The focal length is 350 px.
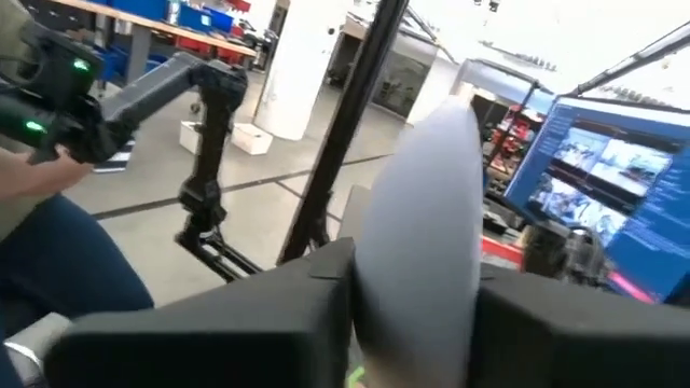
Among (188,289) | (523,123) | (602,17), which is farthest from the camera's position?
(523,123)

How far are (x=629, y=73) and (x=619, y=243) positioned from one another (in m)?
4.152

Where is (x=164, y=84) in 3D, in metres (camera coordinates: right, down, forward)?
(-0.233, -0.145, 0.450)

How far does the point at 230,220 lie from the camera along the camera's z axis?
2485 millimetres

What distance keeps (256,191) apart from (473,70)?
3547 millimetres

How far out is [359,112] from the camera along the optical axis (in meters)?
0.574

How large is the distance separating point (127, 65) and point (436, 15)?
3.911 m

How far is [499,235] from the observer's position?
1253 millimetres

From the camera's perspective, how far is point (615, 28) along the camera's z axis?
3.559 metres

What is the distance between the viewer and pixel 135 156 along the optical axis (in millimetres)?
2687

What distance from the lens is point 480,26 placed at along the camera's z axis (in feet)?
15.241

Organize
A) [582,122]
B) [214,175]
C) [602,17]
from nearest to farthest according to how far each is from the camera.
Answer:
[214,175] < [582,122] < [602,17]

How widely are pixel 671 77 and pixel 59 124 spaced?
16.516ft

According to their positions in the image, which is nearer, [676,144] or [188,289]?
[676,144]

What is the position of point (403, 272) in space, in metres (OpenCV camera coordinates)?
(0.013, 0.016, 0.075)

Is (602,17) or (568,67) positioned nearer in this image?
(602,17)

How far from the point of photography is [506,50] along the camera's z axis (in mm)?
4503

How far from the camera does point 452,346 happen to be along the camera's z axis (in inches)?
2.80

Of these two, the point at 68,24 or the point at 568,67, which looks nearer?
the point at 68,24

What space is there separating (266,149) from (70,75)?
3677 mm

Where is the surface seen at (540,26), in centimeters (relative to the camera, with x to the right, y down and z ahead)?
(235.0, -203.6, 414.5)

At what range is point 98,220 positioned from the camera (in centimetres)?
191.5

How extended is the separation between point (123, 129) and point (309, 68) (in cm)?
420.8
